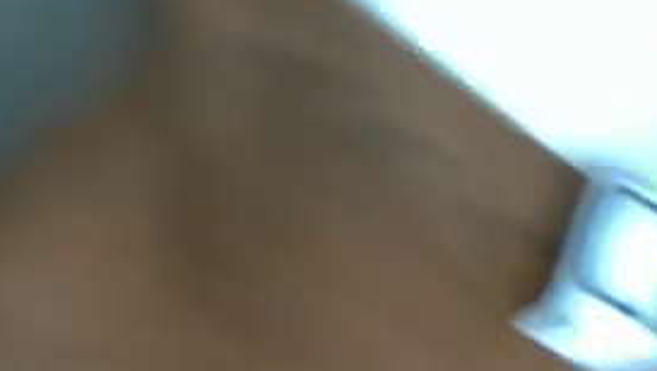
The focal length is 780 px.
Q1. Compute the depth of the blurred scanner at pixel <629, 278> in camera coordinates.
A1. Maybe 57.1 centimetres.

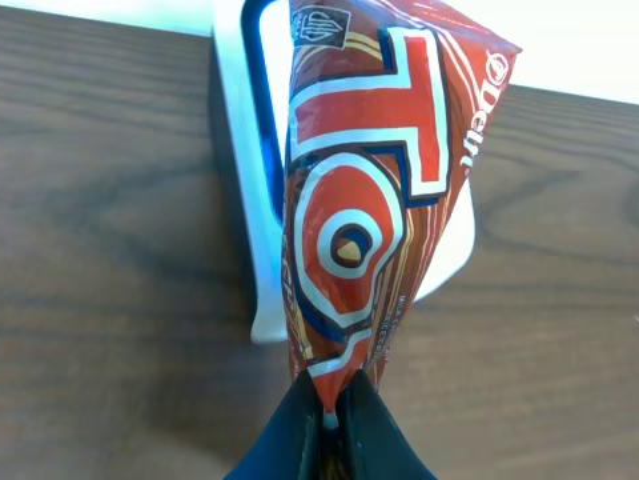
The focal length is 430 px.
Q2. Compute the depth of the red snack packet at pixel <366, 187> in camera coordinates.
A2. Maybe 7.2 centimetres.

